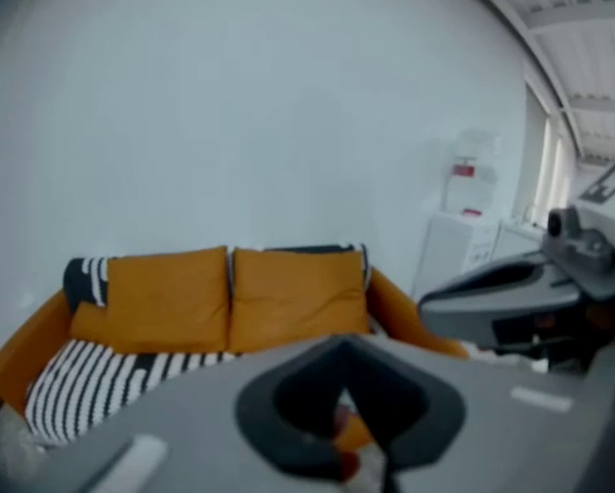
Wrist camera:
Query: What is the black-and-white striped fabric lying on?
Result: The orange-brown sofa.
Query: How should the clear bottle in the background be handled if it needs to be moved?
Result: Hold it firmly with a steady grip and keep it upright in case there is liquid inside.
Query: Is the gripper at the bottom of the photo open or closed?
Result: The gripper's dark fingers look closed, with their tips meeting.
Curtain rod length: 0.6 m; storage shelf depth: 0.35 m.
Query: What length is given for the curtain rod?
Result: 0.6 m
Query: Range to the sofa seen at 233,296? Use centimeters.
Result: 67.5 centimetres
